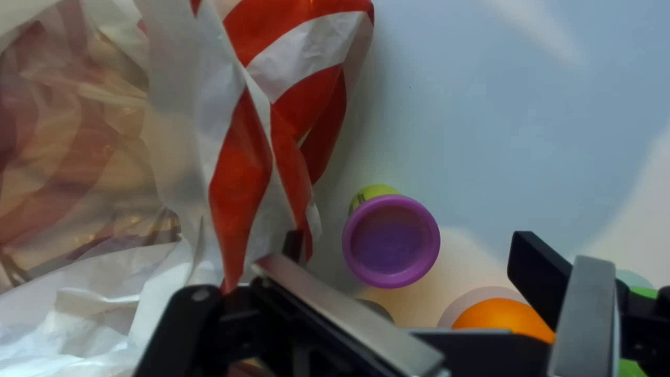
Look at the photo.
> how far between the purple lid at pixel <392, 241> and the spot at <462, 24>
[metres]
0.135 m
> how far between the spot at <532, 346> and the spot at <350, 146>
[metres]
0.170 m
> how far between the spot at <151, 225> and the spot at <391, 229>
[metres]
0.154 m
